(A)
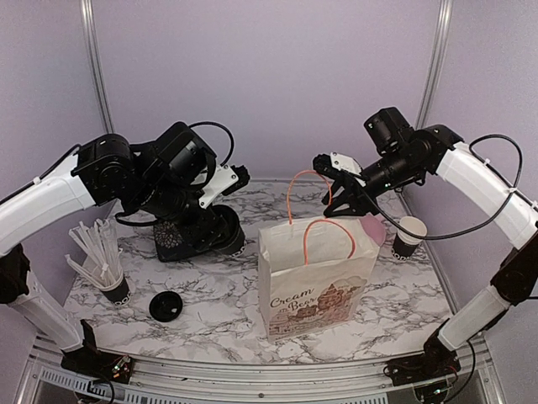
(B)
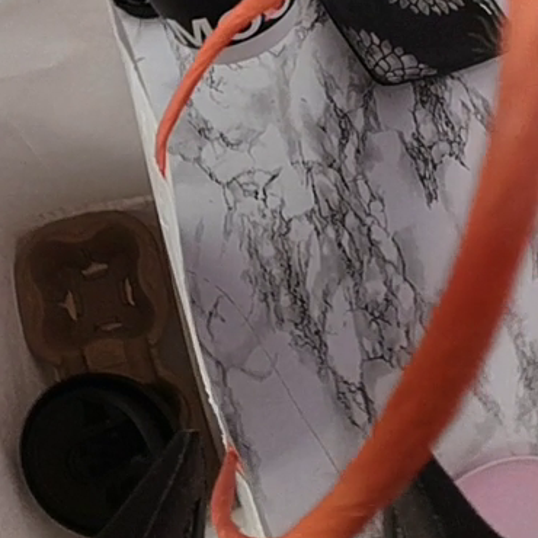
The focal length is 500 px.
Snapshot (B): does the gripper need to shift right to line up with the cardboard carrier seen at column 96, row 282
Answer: no
